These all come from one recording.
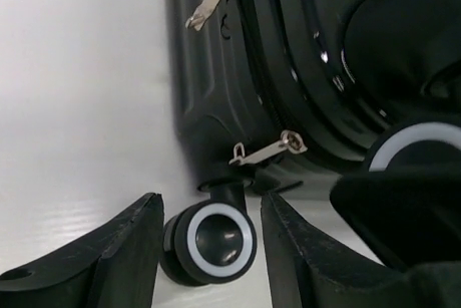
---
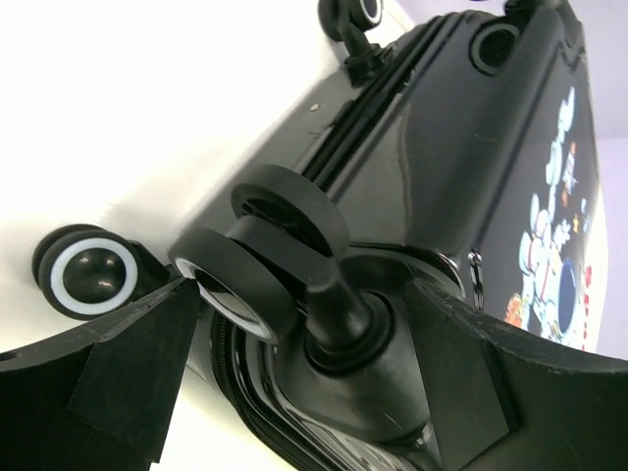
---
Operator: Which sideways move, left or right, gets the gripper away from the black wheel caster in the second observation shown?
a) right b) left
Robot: a
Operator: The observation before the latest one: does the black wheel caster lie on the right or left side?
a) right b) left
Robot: a
